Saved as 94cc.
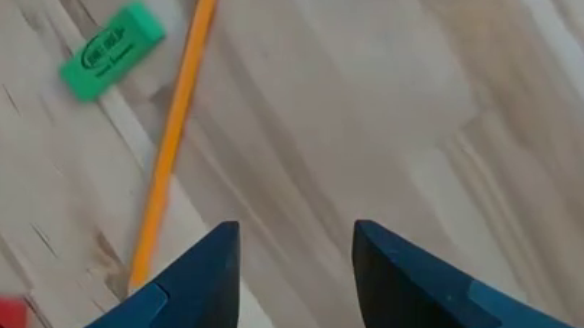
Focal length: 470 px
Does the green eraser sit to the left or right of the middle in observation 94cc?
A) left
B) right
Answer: A) left
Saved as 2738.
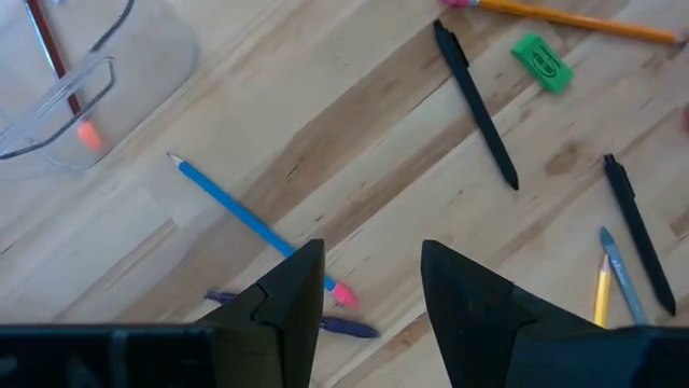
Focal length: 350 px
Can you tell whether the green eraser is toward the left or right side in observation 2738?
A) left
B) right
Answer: B) right
